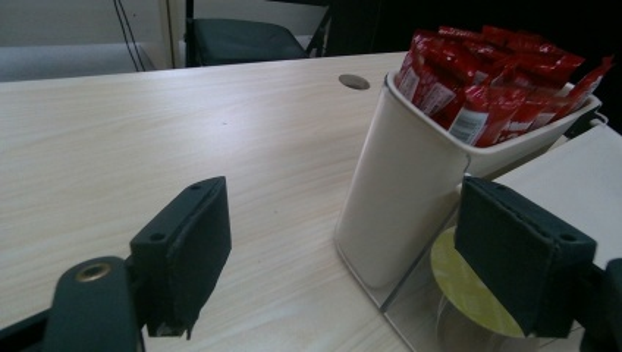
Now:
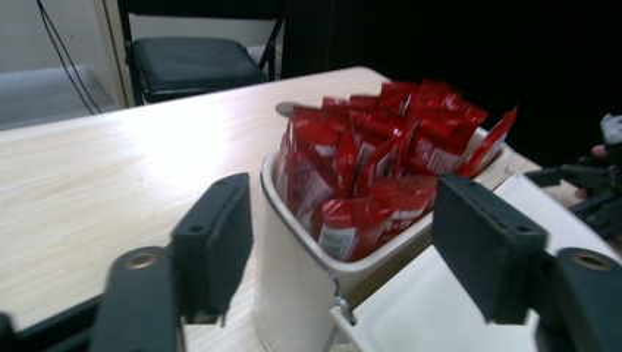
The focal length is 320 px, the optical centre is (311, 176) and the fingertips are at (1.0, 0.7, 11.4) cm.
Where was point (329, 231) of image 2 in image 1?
[466, 113]
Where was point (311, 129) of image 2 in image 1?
[437, 45]
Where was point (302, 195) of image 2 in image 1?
[422, 104]
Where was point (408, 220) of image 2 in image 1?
[515, 133]
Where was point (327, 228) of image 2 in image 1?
[466, 110]
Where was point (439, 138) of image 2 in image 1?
[538, 75]
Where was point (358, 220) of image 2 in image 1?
[492, 106]
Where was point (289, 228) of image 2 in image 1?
[419, 118]
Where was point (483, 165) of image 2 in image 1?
[574, 108]
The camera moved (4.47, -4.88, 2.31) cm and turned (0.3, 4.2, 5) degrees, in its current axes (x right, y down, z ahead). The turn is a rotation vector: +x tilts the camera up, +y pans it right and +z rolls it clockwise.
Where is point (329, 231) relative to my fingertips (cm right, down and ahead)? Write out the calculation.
In image 1: (466, 113)
Lens distortion: small
Without the rotation = (466, 113) rotated by (-0.3, -4.2, -5) degrees = (432, 105)
Parallax in y = 105 − 231 = -126 px
Pixels from centre = 105 − 176 = -71 px
Depth = (focal length × move down − pixels from centre × move ahead) / parallax = (320 × (-4.88) − (-71) × 2.31) / (-126) = (-1561.6 − (-164.01)) / (-126) = -1397.59 / (-126) = 11.1 cm
Right of the camera = (x − centre x) × depth / focal length = (329 − 311) × 11.1 / 320 = 0.6 cm
Down from the camera = (y − centre y) × depth / focal length = (231 − 176) × 11.1 / 320 = 1.9 cm
From the fingertips = (right, down, depth) − fingertips = (0.6, 1.9, 11.1) − (1.0, 0.7, 11.4) = (-0.4, 1.2, -0.3) cm
Would closing now pinch that exact spot? maybe
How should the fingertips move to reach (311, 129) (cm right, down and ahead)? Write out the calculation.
In image 1: (437, 45)
Lens distortion: small
Without the rotation = (437, 45) rotated by (-0.3, -4.2, -5) degrees = (399, 41)
Parallax in x = 399 − 311 = 88 px
Pixels from centre = 399 − 311 = 88 px
Depth = (focal length × move right − pixels from centre × move ahead) / parallax = (320 × 4.47 − 88 × 2.31) / 88 = (1430.4 − 203.28) / 88 = 1227.12 / 88 = 13.9 cm
Right of the camera = (x − centre x) × depth / focal length = (311 − 311) × 13.9 / 320 = 0.0 cm
Down from the camera = (y − centre y) × depth / focal length = (129 − 176) × 13.9 / 320 = -2.0 cm
From the fingertips = (right, down, depth) − fingertips = (0.0, -2.0, 13.9) − (1.0, 0.7, 11.4) = (-1.0, -2.7, 2.5) cm
Would closing now pinch that exact spot? no
